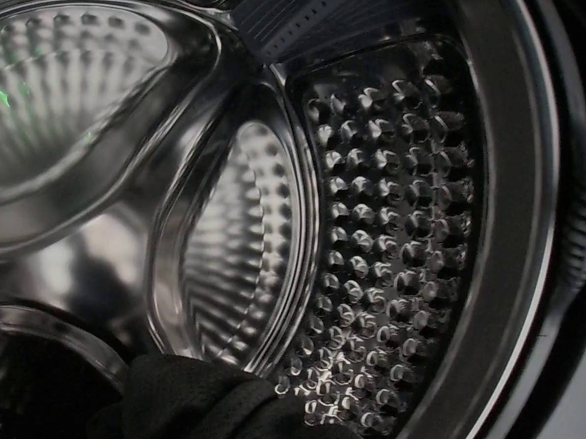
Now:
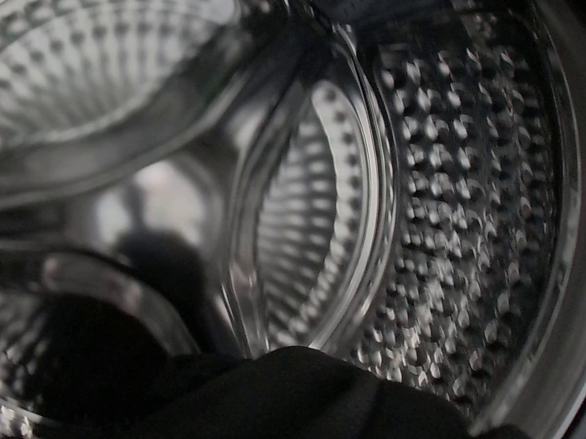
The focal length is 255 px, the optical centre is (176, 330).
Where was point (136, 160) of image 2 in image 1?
[73, 218]
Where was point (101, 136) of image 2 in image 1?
[40, 196]
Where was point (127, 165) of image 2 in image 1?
[65, 224]
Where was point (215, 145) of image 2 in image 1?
[144, 192]
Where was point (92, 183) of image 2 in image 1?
[33, 240]
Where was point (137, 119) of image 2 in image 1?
[72, 177]
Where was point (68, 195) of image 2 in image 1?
[13, 250]
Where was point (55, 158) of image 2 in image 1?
[0, 216]
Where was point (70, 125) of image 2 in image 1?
[12, 184]
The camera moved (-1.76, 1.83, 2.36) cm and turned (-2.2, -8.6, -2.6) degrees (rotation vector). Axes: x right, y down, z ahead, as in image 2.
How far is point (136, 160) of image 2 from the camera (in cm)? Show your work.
In image 1: (73, 218)
Lens distortion: too large to triangulate
Depth ≈ 13.2 cm
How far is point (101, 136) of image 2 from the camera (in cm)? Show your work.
In image 1: (40, 196)
Lens distortion: too large to triangulate
Depth ≈ 12.4 cm
